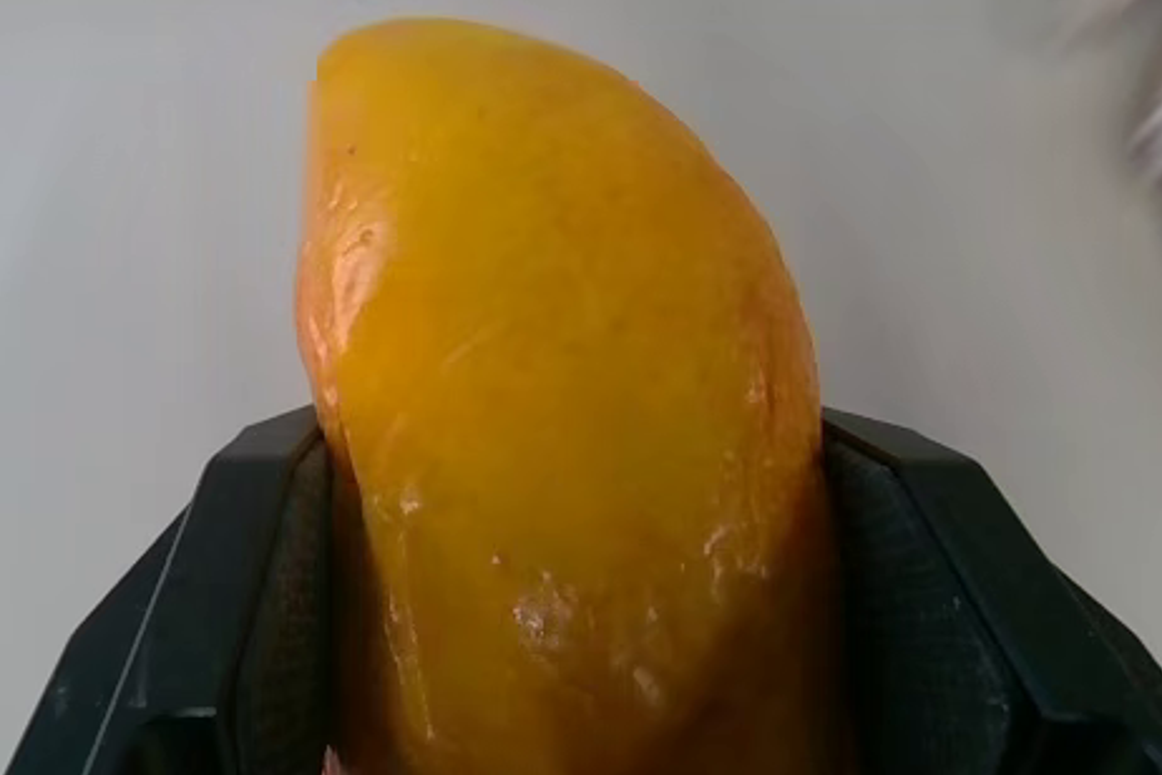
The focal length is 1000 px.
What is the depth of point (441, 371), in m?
0.077
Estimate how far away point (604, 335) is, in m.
0.076
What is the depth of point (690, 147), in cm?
9.1
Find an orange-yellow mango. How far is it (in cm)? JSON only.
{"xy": [554, 491], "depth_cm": 7.2}
